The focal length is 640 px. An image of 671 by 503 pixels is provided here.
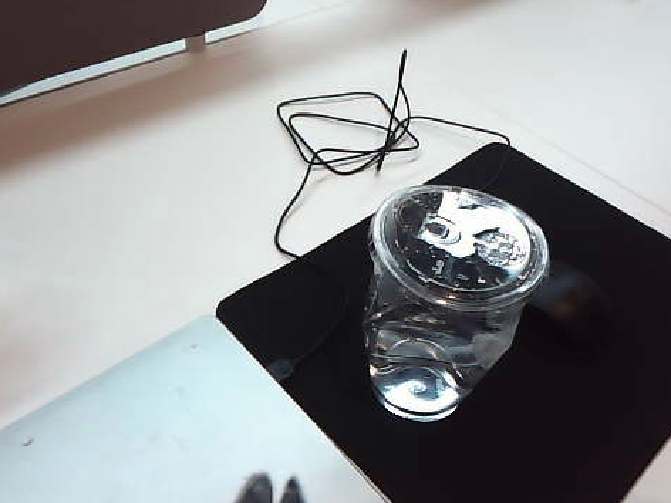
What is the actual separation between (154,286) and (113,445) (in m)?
0.144

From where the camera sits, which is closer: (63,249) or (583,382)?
(583,382)

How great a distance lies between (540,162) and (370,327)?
343mm

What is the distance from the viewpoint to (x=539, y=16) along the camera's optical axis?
2.930 ft

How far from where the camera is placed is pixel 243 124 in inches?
26.02

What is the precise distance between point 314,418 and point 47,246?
0.868 feet

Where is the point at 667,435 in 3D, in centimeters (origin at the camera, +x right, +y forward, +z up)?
(22.5, 44.0, -12.5)

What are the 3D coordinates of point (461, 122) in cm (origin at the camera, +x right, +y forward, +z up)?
(13.5, 69.3, 13.9)

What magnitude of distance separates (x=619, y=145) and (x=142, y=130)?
0.493 metres

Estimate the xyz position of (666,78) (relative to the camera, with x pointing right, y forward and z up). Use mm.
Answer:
(406, 793, 213)

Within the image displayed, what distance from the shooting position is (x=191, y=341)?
1.457 feet

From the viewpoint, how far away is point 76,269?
508mm

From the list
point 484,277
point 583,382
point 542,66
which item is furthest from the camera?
point 542,66

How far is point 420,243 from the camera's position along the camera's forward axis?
1.139ft

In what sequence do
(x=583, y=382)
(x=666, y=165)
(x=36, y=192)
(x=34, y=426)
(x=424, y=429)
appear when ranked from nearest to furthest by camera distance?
1. (x=34, y=426)
2. (x=424, y=429)
3. (x=583, y=382)
4. (x=36, y=192)
5. (x=666, y=165)

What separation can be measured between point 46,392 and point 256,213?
0.222m

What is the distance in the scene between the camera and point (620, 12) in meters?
0.921

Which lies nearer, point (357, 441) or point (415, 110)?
point (357, 441)

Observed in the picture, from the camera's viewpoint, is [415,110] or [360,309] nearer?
[360,309]

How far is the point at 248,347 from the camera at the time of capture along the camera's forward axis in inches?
18.21

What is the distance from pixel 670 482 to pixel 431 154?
358mm

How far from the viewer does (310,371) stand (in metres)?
0.452

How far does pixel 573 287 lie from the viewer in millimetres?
485
